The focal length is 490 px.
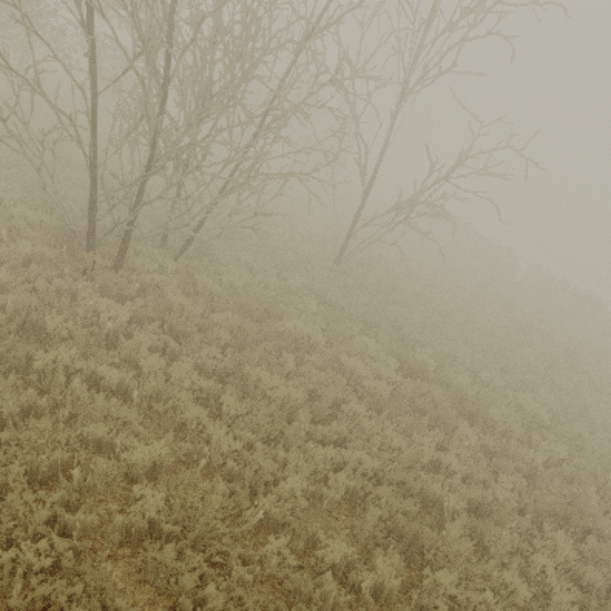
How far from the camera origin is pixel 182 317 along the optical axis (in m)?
9.02

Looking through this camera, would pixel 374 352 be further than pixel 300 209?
No

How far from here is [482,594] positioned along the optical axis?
18.2 ft

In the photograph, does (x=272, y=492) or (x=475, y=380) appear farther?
(x=475, y=380)

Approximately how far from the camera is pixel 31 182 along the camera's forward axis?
11508 mm

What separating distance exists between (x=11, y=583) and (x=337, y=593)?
9.86 ft

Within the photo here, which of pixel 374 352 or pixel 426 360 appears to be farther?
pixel 426 360

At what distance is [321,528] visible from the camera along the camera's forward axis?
5978 millimetres

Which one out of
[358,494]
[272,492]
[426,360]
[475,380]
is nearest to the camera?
[272,492]

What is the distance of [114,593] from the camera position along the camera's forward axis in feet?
14.0

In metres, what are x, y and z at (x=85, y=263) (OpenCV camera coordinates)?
(-4.07, -0.76, 9.67)

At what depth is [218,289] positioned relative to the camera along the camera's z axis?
33.4 ft

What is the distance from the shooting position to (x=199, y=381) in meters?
7.23

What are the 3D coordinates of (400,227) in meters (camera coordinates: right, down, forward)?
(5.55, -4.41, 28.36)

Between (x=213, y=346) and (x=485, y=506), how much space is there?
5.08 meters

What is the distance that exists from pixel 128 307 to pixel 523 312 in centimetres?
1926

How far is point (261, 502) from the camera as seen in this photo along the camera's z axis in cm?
585

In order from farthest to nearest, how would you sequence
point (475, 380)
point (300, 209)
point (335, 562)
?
point (300, 209) → point (475, 380) → point (335, 562)

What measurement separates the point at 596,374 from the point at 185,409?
15667 mm

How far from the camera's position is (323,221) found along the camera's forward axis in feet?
69.5
